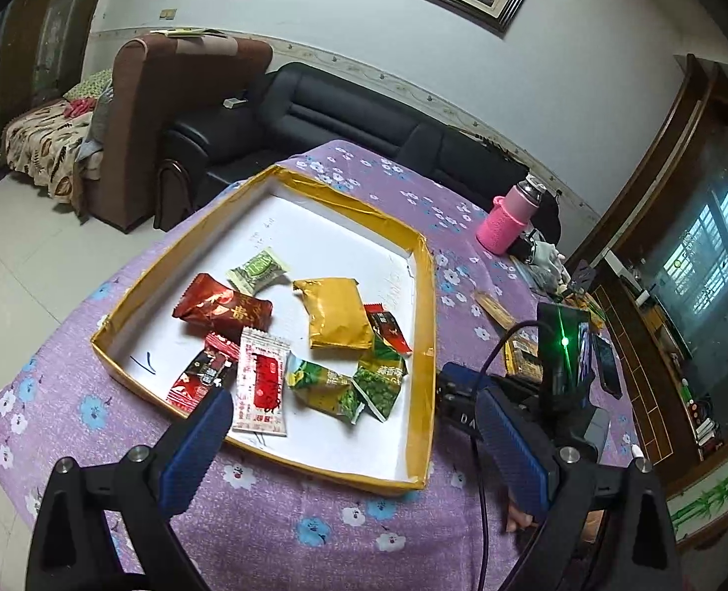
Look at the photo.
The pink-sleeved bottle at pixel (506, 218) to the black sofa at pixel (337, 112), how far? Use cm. 116.6 centimetres
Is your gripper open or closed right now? It's open.
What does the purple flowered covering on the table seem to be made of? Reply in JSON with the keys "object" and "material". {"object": "purple flowered table covering", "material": "fabric"}
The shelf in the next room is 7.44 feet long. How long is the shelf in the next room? 7.44 feet
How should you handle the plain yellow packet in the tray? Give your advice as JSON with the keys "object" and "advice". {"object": "plain yellow packet", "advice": "Grip it gently by its sides and avoid squeezing hard, so the wrapper doesn't tear and the contents aren't crushed."}
